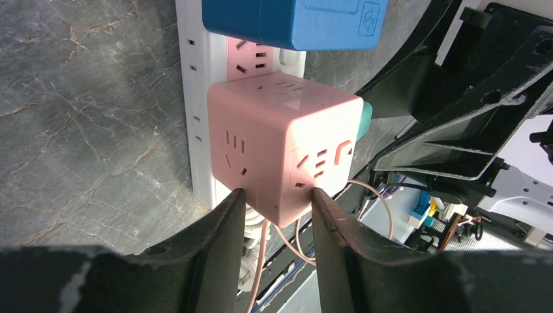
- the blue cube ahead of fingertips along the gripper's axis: 1.3 cm
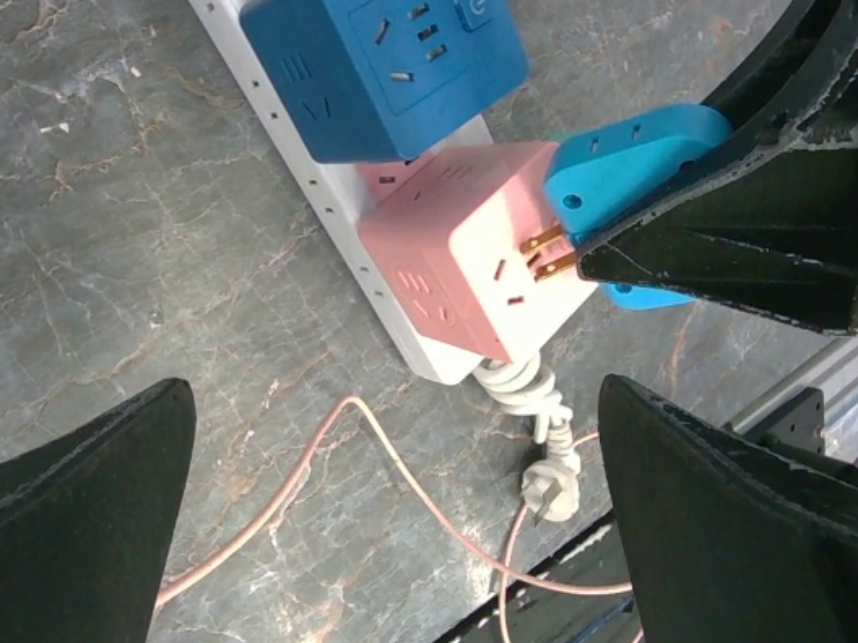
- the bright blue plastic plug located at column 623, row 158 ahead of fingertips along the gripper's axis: 7.7 cm
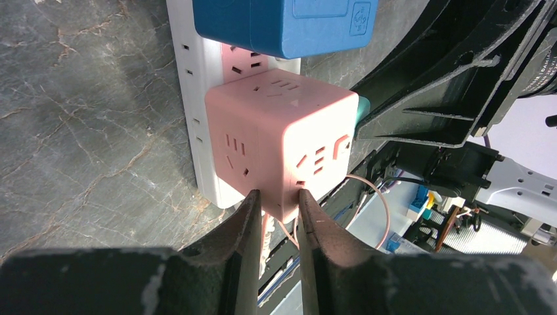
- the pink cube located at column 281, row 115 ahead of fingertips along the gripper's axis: 1.2 cm
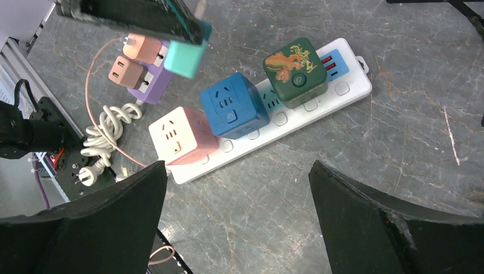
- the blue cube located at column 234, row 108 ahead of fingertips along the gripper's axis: 12.3 cm
